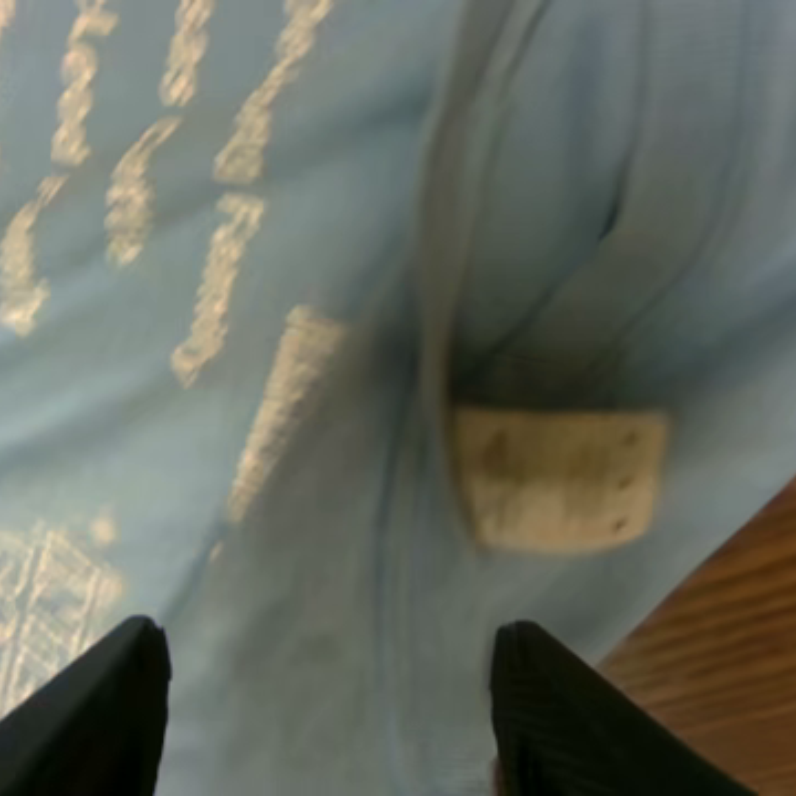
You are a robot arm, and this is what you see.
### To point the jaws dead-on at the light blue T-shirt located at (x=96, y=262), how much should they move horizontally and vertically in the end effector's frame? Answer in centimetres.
left by 4.8 centimetres, up by 3.5 centimetres

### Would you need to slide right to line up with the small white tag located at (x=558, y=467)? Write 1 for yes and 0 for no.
1

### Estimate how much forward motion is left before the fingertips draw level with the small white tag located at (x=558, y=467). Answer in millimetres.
roughly 48 millimetres

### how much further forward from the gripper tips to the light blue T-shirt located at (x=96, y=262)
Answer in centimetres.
roughly 7.3 centimetres

